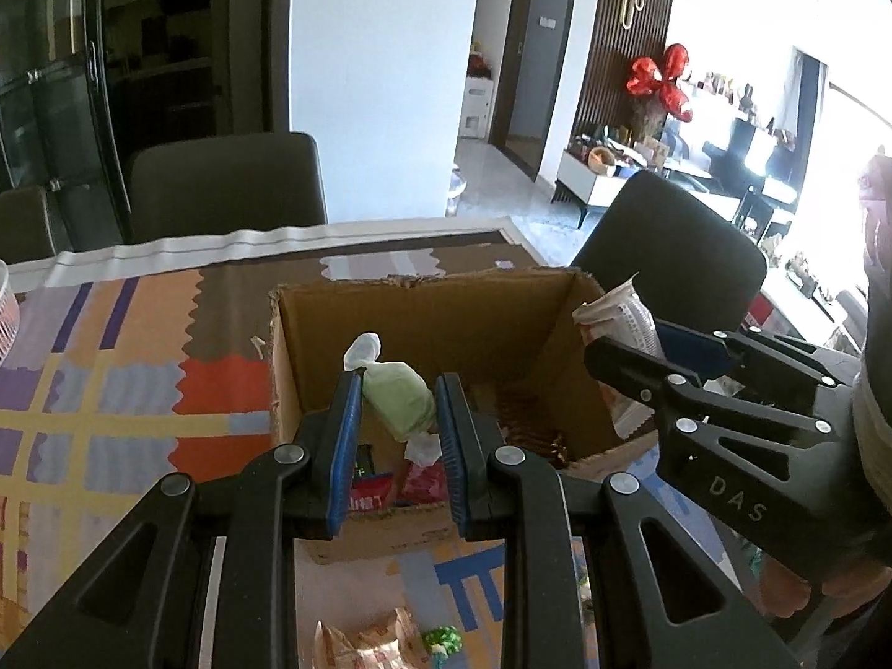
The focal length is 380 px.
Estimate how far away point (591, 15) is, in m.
1.67
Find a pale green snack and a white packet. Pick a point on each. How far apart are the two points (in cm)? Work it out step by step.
Pale green snack: pixel (397, 393), depth ~ 11.4 cm
White packet: pixel (617, 314), depth ~ 13.6 cm
Gap in the image plane ~ 9.2 cm
Depth gap = 13.6 - 11.4 = 2.2 cm
Straight-line distance = sqrt(gap in the image plane**2 + depth gap**2) = sqrt(9.2**2 + 2.2**2) = 9.5 cm
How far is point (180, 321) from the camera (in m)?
0.40
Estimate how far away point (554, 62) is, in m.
2.61
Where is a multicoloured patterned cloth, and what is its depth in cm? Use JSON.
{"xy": [122, 384], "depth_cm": 31.8}
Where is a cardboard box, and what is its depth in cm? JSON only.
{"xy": [500, 329], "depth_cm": 29.8}
